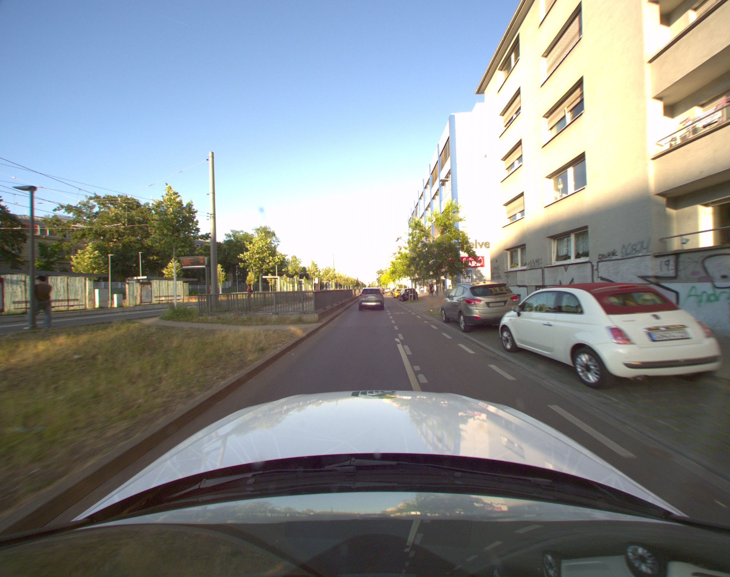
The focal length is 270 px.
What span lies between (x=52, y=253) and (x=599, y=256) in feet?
323

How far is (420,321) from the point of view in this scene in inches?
506

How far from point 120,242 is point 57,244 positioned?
23.3 m

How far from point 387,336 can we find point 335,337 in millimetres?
1701

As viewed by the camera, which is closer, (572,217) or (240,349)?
(240,349)

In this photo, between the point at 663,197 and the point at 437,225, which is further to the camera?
the point at 437,225

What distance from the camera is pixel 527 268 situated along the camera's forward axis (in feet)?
47.0

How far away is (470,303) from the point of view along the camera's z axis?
8752 millimetres

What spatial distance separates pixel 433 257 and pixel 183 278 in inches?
1292

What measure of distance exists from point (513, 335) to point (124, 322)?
14.5 m

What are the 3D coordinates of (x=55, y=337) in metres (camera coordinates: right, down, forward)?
(-9.02, 1.44, 7.84)

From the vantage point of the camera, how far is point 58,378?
15.7 feet

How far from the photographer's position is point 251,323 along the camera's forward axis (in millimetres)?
11908

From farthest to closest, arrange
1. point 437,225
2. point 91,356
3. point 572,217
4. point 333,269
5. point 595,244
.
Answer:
point 333,269 → point 437,225 → point 572,217 → point 595,244 → point 91,356

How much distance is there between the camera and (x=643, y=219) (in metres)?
8.07

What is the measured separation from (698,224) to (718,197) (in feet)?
2.59

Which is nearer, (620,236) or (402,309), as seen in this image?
(620,236)

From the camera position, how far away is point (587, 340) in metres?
4.00

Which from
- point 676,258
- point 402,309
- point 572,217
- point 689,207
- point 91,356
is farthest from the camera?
point 402,309

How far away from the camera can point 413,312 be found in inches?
712

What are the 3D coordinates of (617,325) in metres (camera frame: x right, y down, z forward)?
(3.48, 0.54, 3.84)

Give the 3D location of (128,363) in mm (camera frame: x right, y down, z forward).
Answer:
(-5256, 1634, 5939)

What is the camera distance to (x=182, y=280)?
30.0 meters
